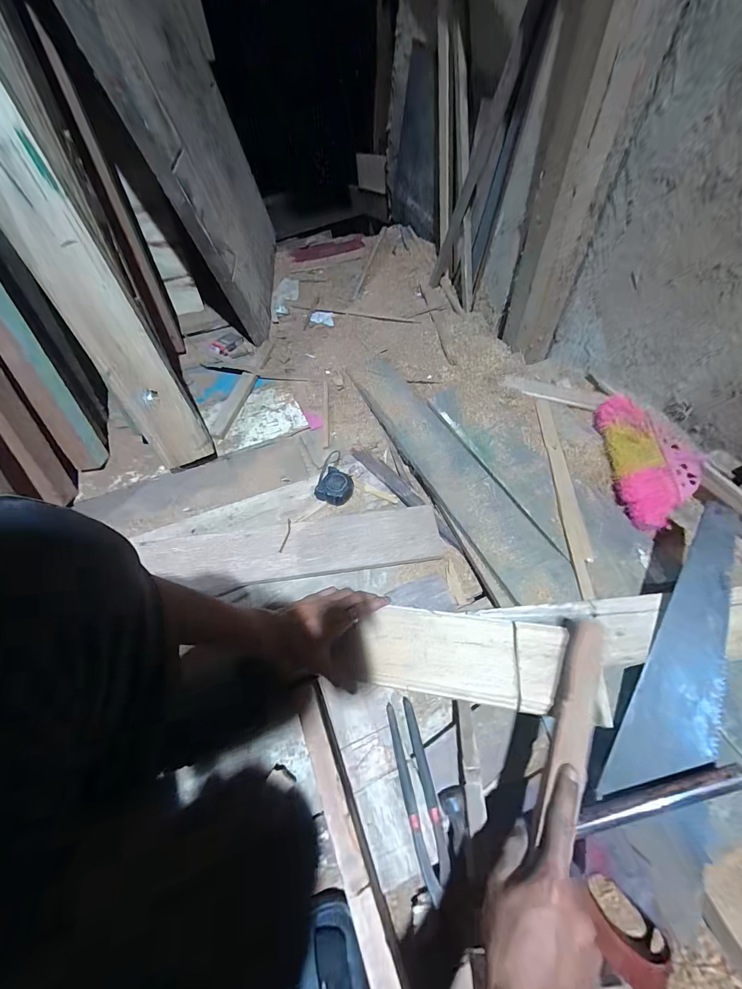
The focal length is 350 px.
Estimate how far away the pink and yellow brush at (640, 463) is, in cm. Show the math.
Edges: (593, 411), (691, 497)
Actual size across the line of sight ≈ 24.1 cm
Size in the image = sqrt((691 - 593)^2 + (497 - 411)^2) = 130 px
Distance = focal length * actual size / size in the image = 350 * 24.1 / 130 = 64.9 cm
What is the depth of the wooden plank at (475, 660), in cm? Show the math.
Edges: (362, 648), (559, 671)
Actual size across the line of sight ≈ 26.1 cm
Size in the image = sqrt((559 - 362)^2 + (671 - 648)^2) = 198 px
Distance = focal length * actual size / size in the image = 350 * 26.1 / 198 = 46.1 cm
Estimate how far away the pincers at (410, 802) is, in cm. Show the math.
Edges: (390, 701), (436, 906)
Actual size across the line of sight ≈ 26.7 cm
Size in the image = sqrt((436 - 390)^2 + (906 - 701)^2) = 210 px
Distance = focal length * actual size / size in the image = 350 * 26.7 / 210 = 44.5 cm
